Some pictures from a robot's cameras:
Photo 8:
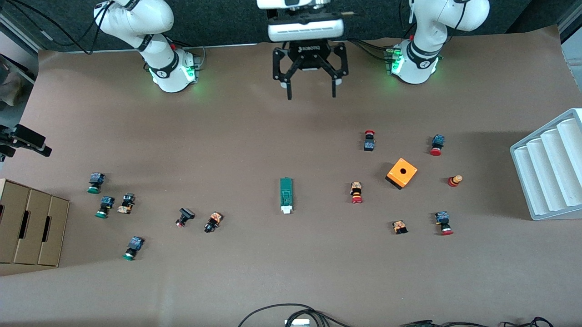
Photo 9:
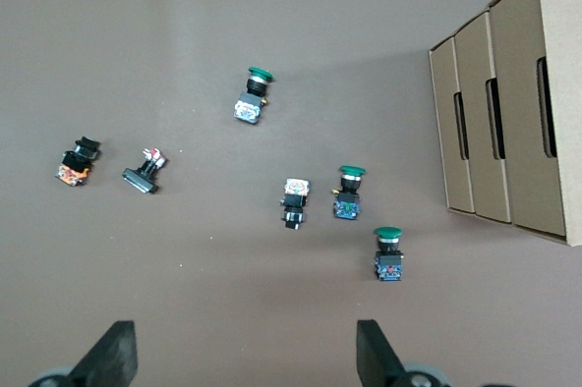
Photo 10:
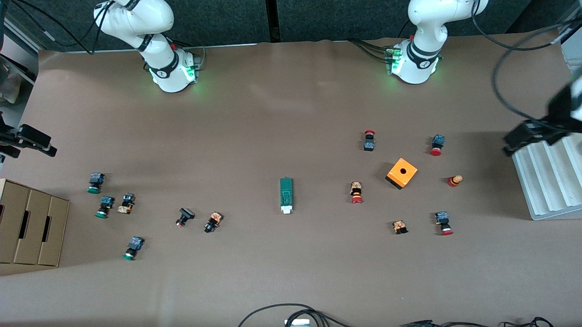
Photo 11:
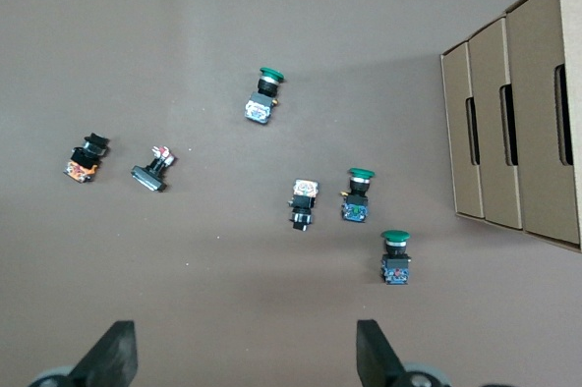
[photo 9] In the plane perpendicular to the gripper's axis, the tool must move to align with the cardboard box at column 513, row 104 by 0.260m to the right and 0.125m up.
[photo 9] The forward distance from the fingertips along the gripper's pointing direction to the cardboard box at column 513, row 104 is 0.231m.
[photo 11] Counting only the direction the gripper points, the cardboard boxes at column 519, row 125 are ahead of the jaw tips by 0.246m.
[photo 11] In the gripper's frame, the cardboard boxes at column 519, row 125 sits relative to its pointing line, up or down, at 0.106m up.
